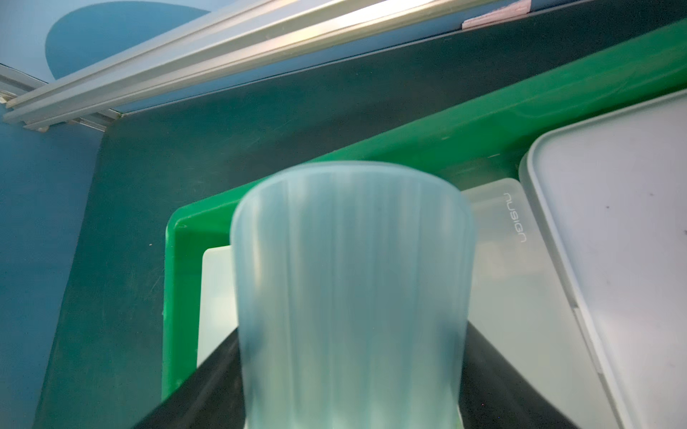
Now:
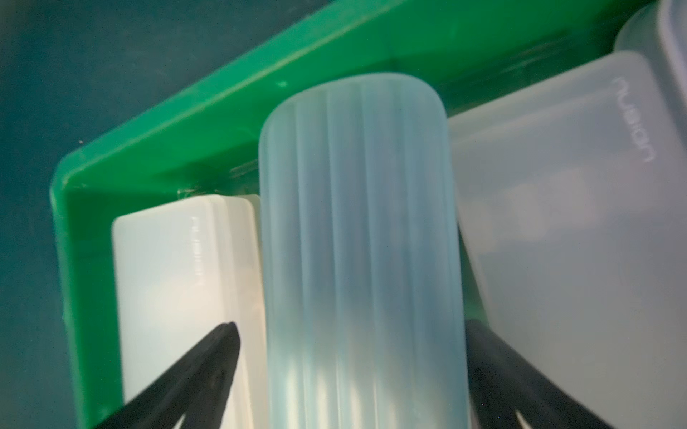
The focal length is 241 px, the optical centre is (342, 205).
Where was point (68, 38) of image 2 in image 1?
[151, 171]
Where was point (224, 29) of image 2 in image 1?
[260, 172]
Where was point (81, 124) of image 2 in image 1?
[155, 233]
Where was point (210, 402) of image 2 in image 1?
on the gripper
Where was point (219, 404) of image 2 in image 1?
on the gripper
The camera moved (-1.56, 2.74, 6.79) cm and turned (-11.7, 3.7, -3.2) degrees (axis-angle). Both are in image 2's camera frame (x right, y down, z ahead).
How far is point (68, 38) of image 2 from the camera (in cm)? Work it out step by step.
Same point in image 1: (151, 171)
Lens distortion: small, but non-square pixels can throw off triangulation
Depth by eye ≈ 23.3 cm
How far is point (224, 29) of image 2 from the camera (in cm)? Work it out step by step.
Same point in image 1: (260, 172)
Lens distortion: small, but non-square pixels can throw off triangulation
Depth by eye ≈ 17.0 cm
